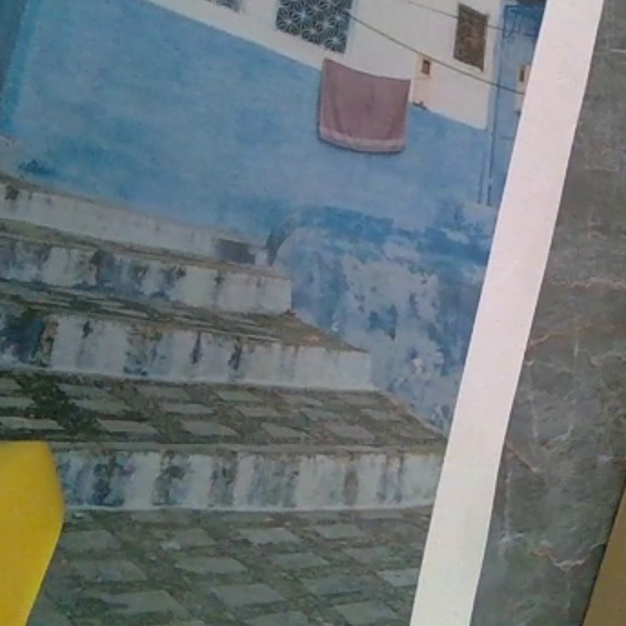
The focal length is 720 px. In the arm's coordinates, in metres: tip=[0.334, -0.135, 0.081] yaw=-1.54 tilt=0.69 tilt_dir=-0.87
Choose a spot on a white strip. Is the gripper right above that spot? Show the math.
White strip: pixel (454, 555)
Spot straight below the gripper: (240, 368)
Offset right in the image ≈ 0.052 m
Offset up in the image ≈ -0.056 m
Image right, in the arm's axes = (cos(yaw), sin(yaw)) = (cos(-1.54), sin(-1.54)) = (0.031, -1.000)
Image up, in the arm's axes = (-sin(yaw), cos(yaw)) = (1.000, 0.031)
Move = offset right * image right + offset up * image up = 0.052 * (0.031, -1.000) + (-0.056) * (1.000, 0.031) = (-0.054, -0.054) m
Target = tip + move = (0.334, -0.135) + (-0.054, -0.054) = (0.280, -0.189) m
Distance to move = sqrt((-0.054)^2 + (-0.054)^2) = 0.076 m
Lined up (within 0.02 m)? 0.076 >= 0.02, so no
